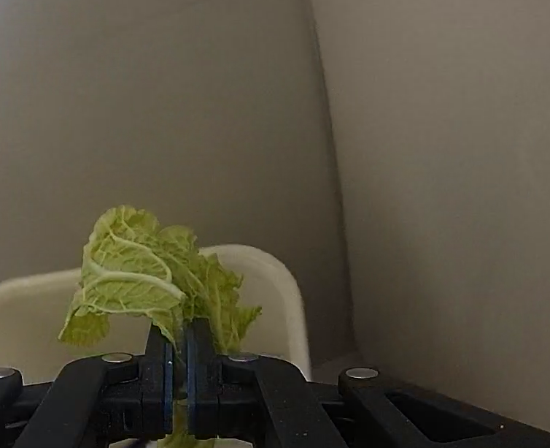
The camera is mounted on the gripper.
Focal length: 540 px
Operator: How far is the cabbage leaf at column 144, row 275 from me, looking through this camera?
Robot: Looks like 5.2 inches.
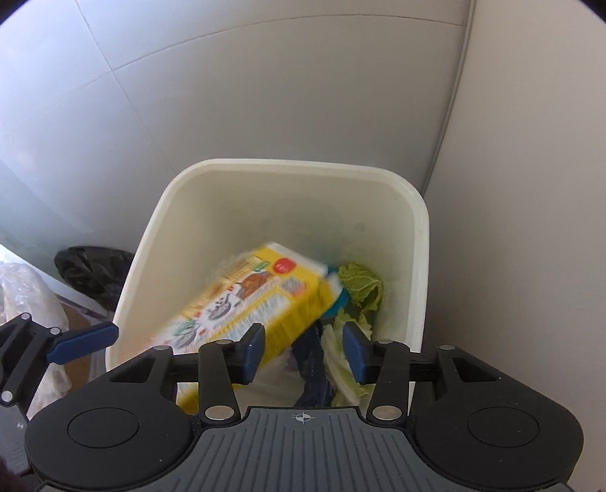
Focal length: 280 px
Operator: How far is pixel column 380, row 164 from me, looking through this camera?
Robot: Looks like 12.9 inches.
